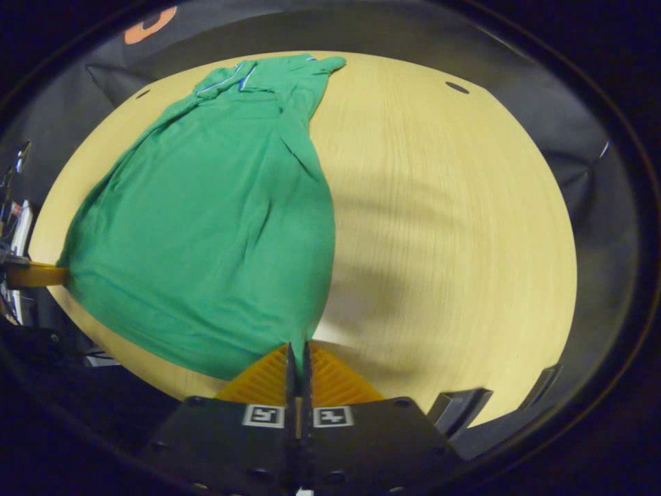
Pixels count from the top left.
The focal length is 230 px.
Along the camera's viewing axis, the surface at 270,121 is 20 centimetres out.
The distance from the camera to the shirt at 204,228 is 16 centimetres.
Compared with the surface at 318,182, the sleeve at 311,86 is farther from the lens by 5 centimetres.
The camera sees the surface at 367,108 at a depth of 22 centimetres.
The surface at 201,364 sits 13 centimetres from the camera.
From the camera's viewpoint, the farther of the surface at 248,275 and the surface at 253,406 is the surface at 248,275.
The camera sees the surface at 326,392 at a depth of 8 centimetres.
